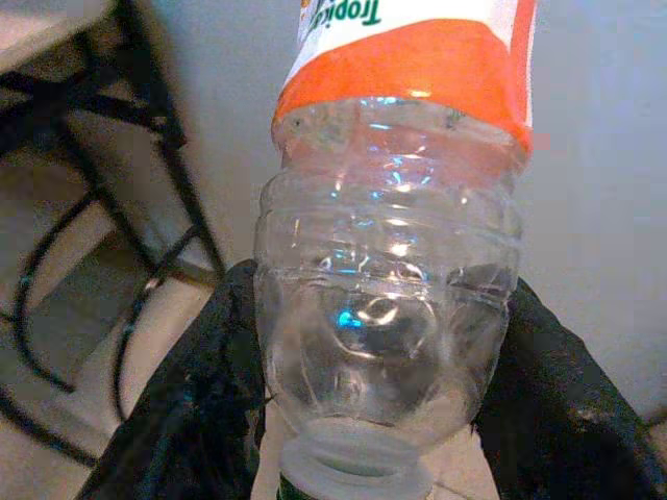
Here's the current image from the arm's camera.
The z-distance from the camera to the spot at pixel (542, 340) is 6.8 cm.
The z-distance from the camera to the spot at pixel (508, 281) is 6.7 cm.
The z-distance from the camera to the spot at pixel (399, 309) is 6.4 cm.
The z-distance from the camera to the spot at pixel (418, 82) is 6.7 cm.
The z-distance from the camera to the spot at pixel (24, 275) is 59.7 cm.
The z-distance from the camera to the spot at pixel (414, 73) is 6.7 cm.
